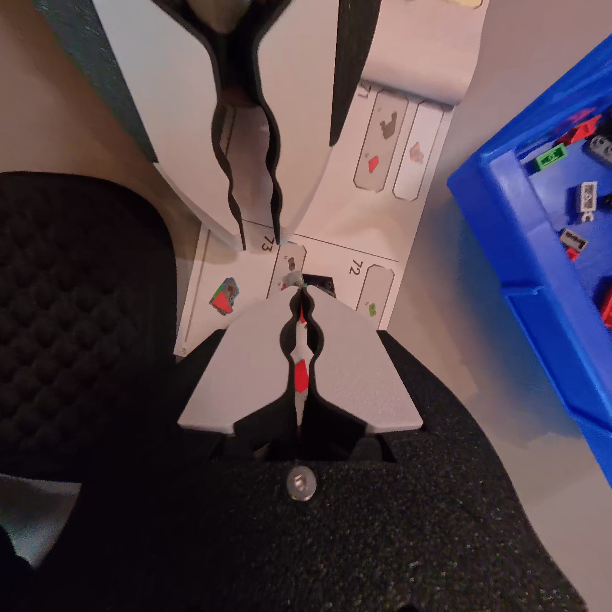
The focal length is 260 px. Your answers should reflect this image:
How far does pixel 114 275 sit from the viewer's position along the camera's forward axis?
143mm

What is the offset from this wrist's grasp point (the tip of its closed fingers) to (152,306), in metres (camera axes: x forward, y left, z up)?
(0.005, 0.087, -0.010)

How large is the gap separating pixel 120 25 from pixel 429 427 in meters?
0.133

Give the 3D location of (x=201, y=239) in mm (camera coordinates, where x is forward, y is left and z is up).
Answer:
(156, 64, 41)

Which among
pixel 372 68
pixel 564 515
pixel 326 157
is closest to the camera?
pixel 326 157

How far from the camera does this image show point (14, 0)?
14.4 cm

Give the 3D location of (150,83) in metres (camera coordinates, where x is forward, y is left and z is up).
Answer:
(0.079, 0.048, 0.068)

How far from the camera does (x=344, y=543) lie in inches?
1.67

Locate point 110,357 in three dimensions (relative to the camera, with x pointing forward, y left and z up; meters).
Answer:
(0.147, 0.112, -0.029)

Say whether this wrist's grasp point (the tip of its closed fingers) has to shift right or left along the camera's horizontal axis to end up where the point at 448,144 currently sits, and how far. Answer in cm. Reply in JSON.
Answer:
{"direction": "right", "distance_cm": 8.6}

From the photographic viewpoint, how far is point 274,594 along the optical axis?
1.49 inches

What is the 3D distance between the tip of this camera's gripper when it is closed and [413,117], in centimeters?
11.9

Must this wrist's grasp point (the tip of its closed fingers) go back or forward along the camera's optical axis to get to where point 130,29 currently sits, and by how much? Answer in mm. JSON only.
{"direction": "back", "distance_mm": 74}

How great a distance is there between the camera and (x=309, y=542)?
0.043 m

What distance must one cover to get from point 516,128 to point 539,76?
0.354 feet

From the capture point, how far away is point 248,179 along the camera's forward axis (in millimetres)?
153

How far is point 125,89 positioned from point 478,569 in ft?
0.461

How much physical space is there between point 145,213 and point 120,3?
3.77 inches

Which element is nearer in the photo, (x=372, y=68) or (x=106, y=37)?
(x=106, y=37)

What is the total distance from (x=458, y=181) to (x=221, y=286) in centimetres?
13.8

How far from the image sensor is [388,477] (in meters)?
0.050

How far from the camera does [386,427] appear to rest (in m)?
0.063

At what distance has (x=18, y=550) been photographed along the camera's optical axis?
0.181 meters

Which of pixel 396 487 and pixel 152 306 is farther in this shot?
pixel 152 306

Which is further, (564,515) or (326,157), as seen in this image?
(564,515)

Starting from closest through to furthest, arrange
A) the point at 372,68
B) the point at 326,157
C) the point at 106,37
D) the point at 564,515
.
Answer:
1. the point at 106,37
2. the point at 326,157
3. the point at 372,68
4. the point at 564,515

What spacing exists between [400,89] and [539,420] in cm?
22.3
